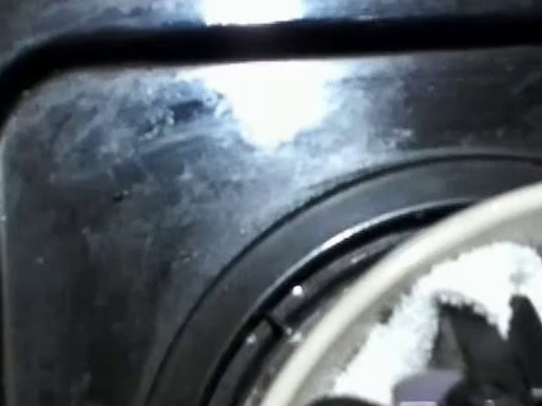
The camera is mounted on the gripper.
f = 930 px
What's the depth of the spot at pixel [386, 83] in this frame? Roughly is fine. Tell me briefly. Seen from the camera, the spot at pixel [386, 83] lies at a depth of 10 inches.
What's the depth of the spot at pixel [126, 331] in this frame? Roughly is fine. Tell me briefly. Seen from the camera, the spot at pixel [126, 331] lies at a depth of 9 inches.
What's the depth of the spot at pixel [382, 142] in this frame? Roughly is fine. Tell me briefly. Seen from the camera, the spot at pixel [382, 142] lies at a depth of 10 inches.
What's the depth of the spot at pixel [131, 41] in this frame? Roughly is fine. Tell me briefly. Seen from the camera, the spot at pixel [131, 41] lies at a depth of 10 inches.
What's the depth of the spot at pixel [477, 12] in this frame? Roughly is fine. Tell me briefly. Seen from the camera, the spot at pixel [477, 12] lies at a depth of 10 inches.
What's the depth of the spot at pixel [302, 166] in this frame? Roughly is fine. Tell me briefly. Seen from the camera, the spot at pixel [302, 166] lies at a depth of 10 inches.
